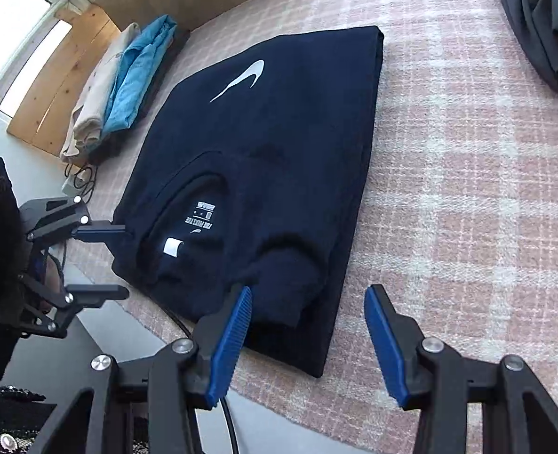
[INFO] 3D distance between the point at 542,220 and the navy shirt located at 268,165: 7.1 inches
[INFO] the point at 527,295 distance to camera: 4.3 inches
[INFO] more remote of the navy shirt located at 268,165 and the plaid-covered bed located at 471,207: the navy shirt
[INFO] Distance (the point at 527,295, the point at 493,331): 1.1 inches
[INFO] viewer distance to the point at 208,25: 18.9 inches
